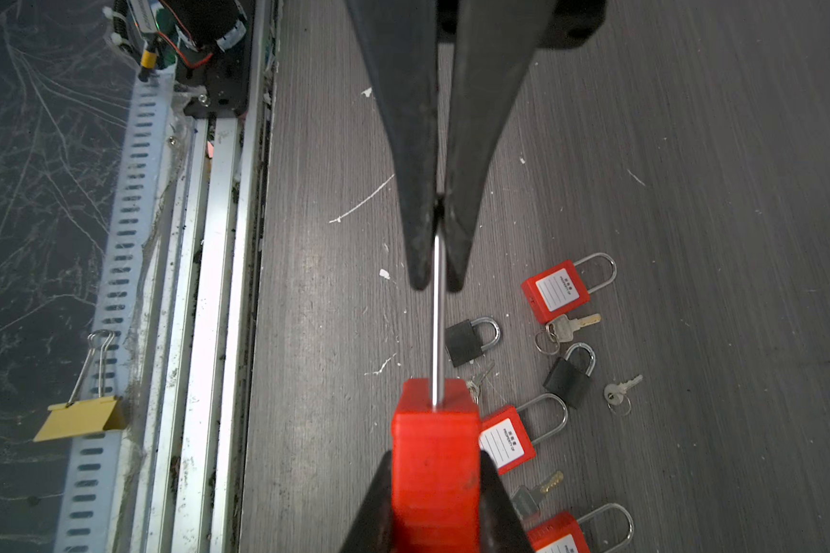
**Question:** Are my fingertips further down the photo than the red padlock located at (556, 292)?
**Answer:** yes

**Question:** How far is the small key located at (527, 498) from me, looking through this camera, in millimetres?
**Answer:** 263 mm

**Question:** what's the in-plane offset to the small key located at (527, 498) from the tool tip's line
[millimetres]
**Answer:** right 78 mm and down 178 mm

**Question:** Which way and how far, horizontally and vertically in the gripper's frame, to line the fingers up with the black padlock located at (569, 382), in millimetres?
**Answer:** right 117 mm and down 108 mm

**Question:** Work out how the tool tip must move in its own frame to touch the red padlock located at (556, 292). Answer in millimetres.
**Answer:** right 109 mm, down 48 mm and forward 186 mm

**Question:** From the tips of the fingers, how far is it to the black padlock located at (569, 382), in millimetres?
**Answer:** 216 mm

